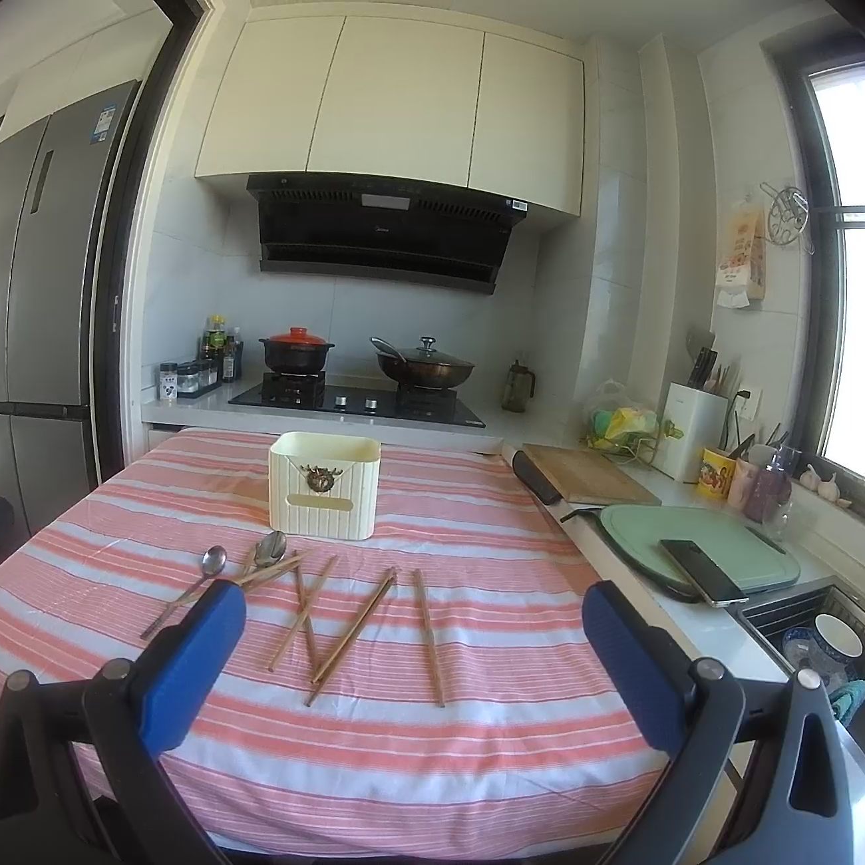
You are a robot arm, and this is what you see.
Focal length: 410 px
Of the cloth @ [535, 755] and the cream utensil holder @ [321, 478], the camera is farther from the cream utensil holder.
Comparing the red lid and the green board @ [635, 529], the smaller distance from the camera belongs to the green board.
